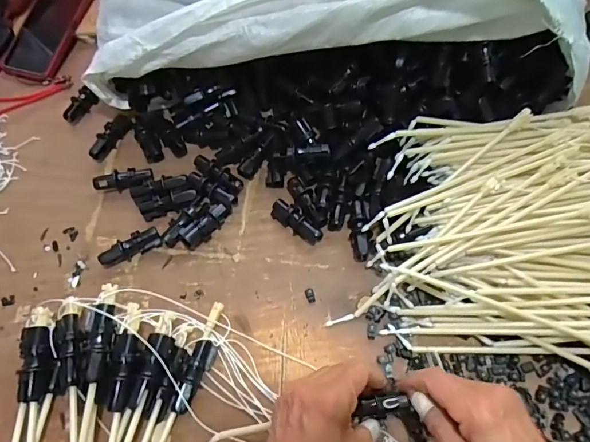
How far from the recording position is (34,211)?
0.498 metres

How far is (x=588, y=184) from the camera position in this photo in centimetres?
39.0

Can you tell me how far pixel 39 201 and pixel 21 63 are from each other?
530 millimetres

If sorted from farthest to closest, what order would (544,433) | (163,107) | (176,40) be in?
(163,107), (176,40), (544,433)

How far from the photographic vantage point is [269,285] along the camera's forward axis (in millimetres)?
449

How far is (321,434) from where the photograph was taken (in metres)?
0.293

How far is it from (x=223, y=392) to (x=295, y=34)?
0.366 meters

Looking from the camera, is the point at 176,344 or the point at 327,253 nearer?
the point at 176,344

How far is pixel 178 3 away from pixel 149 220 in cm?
24.6

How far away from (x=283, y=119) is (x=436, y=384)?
0.362m

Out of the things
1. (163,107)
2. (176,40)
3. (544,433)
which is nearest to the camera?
(544,433)

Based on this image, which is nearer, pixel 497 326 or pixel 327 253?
pixel 497 326

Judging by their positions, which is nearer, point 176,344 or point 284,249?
point 176,344

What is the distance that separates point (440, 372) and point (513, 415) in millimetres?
52

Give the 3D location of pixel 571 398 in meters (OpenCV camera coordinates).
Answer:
(0.251, 0.161, 0.377)

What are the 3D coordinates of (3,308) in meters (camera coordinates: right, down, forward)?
(-0.314, 0.094, 0.448)

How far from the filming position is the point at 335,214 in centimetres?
46.3

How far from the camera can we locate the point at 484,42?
0.441m

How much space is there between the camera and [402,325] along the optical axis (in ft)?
1.377

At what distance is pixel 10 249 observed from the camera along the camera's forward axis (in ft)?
1.553

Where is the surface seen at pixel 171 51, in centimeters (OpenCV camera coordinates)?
(-13.5, -18.4, 45.3)

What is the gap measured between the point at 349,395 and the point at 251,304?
0.164 m

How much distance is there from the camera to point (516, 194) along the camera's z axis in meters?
0.412
